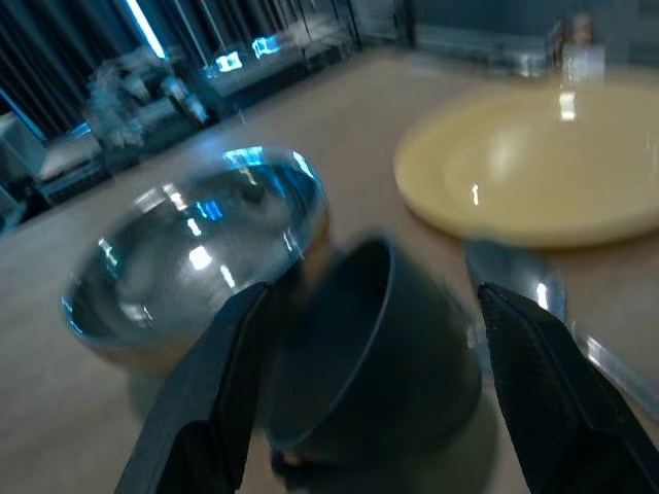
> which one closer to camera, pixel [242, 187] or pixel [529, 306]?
pixel [529, 306]
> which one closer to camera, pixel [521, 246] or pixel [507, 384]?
pixel [507, 384]
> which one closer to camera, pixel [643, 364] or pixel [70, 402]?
pixel [643, 364]
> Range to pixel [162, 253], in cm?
26.6 centimeters
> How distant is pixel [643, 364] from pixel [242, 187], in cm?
22.7 centimeters
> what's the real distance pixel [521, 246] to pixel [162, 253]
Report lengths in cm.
21.7 centimeters
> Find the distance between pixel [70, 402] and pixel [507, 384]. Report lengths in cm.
27.5 centimeters
